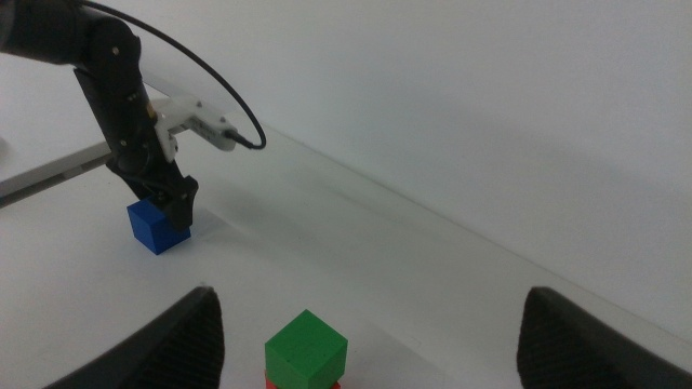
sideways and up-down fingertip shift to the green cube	4.0 cm to the left, 18.7 cm down
